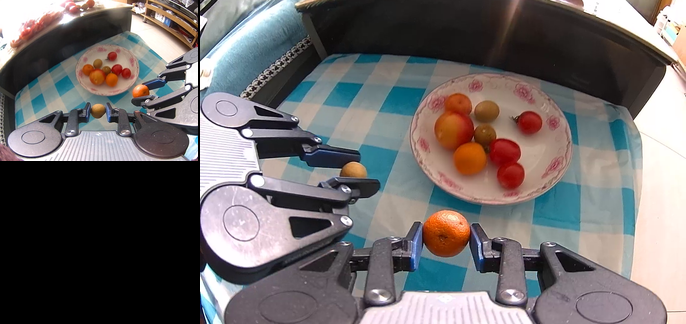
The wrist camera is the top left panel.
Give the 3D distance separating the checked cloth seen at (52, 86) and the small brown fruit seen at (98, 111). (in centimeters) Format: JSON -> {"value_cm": 20.8}
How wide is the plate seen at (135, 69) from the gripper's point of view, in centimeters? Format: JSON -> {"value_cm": 17.3}
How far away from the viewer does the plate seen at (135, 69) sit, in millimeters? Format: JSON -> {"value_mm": 235}
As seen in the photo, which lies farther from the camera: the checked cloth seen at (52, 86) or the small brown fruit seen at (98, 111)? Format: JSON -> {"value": "checked cloth"}
